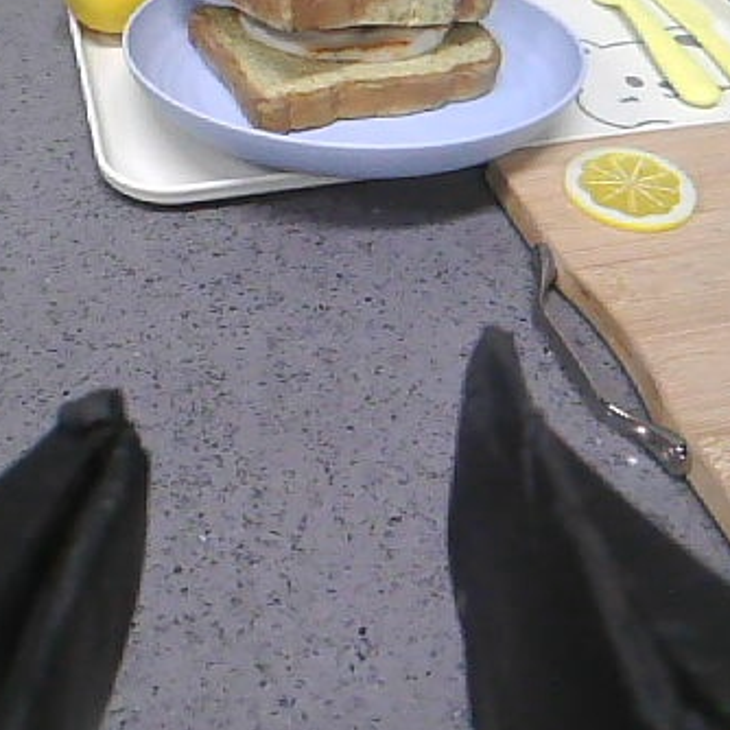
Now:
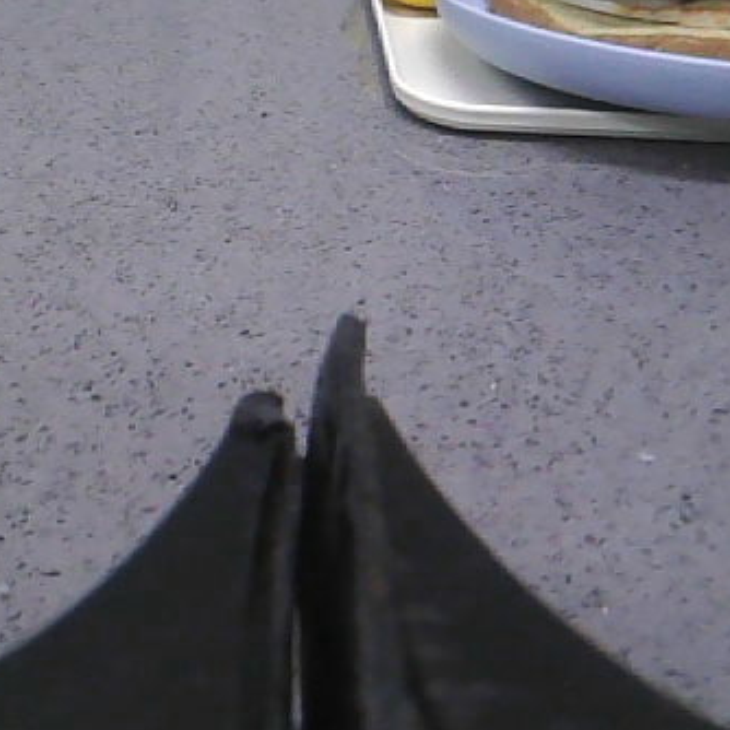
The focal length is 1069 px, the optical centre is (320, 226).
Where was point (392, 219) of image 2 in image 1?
[106, 344]
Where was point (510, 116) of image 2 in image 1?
[214, 189]
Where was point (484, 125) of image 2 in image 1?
[191, 198]
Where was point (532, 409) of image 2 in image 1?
[236, 561]
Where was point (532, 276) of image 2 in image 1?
[238, 390]
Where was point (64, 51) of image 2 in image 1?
out of view
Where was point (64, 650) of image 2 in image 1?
on the gripper
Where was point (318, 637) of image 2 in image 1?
on the gripper
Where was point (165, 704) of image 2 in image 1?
on the gripper
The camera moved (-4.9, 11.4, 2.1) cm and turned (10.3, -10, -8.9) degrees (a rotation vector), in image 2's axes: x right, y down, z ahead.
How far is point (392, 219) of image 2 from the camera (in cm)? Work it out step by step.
In image 1: (106, 344)
Lens distortion: small
With the camera's turn undone = (106, 344) rotated by (-10.3, 10, 8.9) degrees = (260, 519)
Shift in y = 519 - 219 = 300 px
Pixels from centre = 519 - 226 = 293 px
Depth = (focal length * move down - pixels from centre * move ahead) / shift = (1069 * 11.4 - 293 * 2.1) / 300 = (12186.6 - 615.3) / 300 = 11571.3 / 300 = 38.6 cm
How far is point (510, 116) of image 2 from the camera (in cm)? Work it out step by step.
In image 1: (214, 189)
Lens distortion: small
With the camera's turn undone = (214, 189) rotated by (-10.3, 10, 8.9) degrees = (393, 380)
Shift in y = 380 - 116 = 264 px
Pixels from centre = 380 - 226 = 154 px
Depth = (focal length * move down - pixels from centre * move ahead) / shift = (1069 * 11.4 - 154 * 2.1) / 264 = (12186.6 - 323.4) / 264 = 11863.2 / 264 = 44.9 cm
